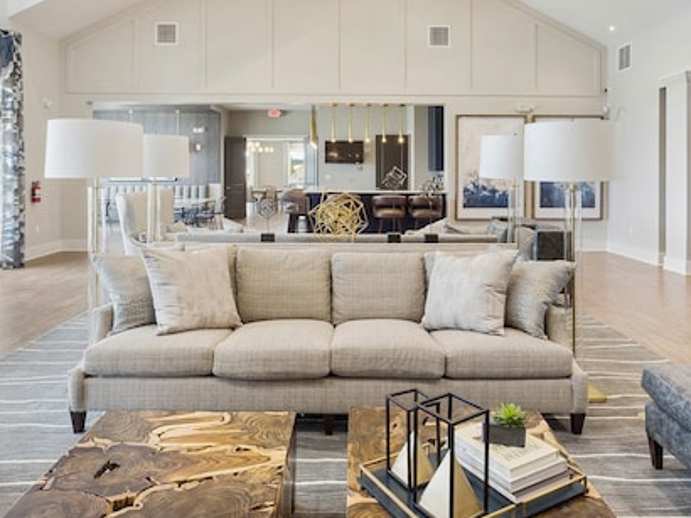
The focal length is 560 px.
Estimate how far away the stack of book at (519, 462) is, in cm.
157.1
